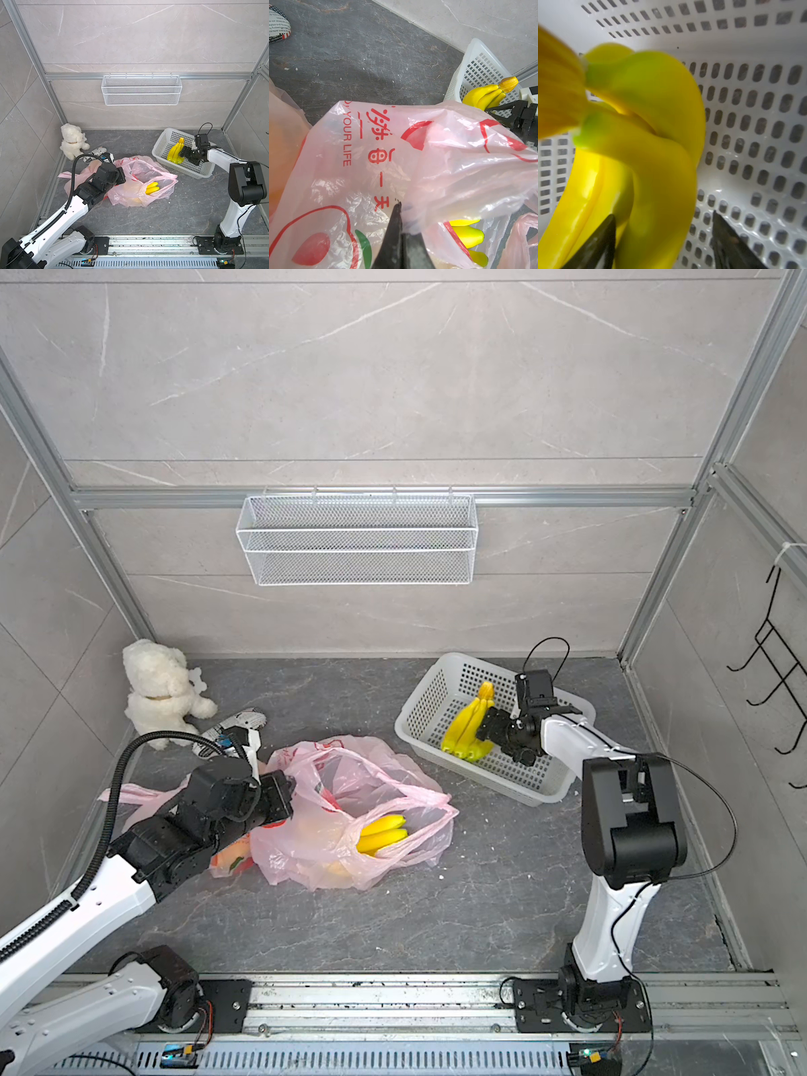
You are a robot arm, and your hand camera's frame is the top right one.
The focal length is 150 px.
Input: Which has the larger depth value, the point at [577, 183] or the point at [603, 19]? Tell me briefly.
Output: Looks like the point at [603, 19].
Input: Tell me whether the white perforated basket near [785, 116] is closer to the camera than the point at [714, 130].
Output: yes
Input: Please report the distance between the lens and the point at [559, 12]. Tell me briefly.
Output: Around 4.6 inches.
